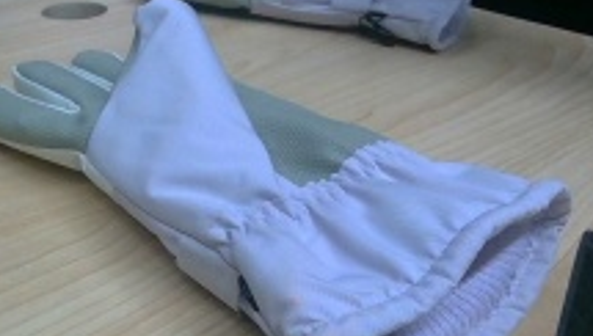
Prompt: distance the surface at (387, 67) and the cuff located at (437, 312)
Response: The direct distance between the surface at (387, 67) and the cuff located at (437, 312) works out to 24.1 cm.

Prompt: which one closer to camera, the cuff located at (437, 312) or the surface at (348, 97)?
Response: Between the surface at (348, 97) and the cuff located at (437, 312), the nearer to the camera turns out to be the cuff located at (437, 312).

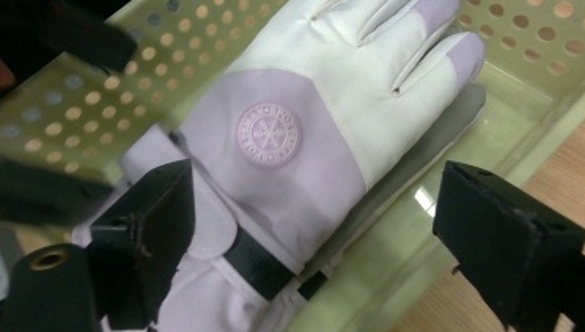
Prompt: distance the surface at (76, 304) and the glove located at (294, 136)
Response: The direct distance between the surface at (76, 304) and the glove located at (294, 136) works out to 11.3 cm.

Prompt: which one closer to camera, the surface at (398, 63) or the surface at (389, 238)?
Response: Between the surface at (389, 238) and the surface at (398, 63), the nearer to the camera turns out to be the surface at (398, 63).

